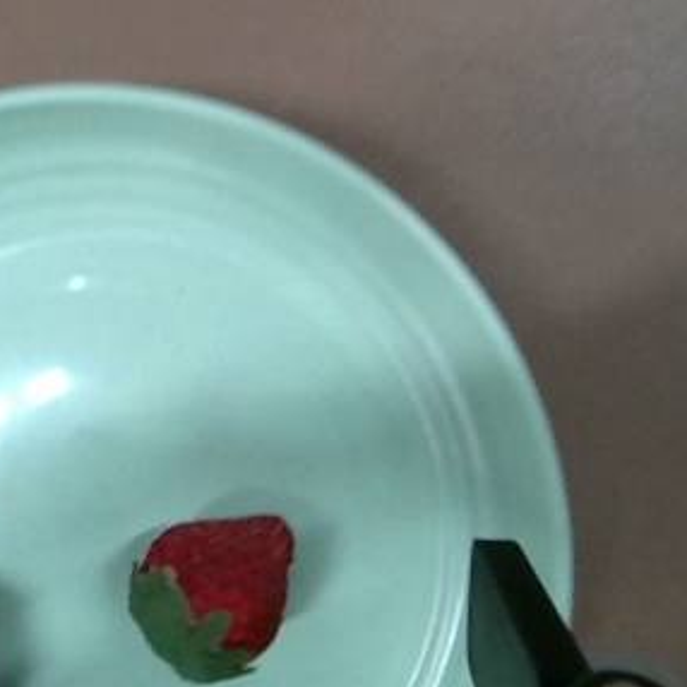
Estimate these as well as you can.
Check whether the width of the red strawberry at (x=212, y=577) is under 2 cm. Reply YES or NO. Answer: NO
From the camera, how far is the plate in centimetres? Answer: 21.2
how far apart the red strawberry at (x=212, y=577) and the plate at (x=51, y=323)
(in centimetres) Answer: 6.7
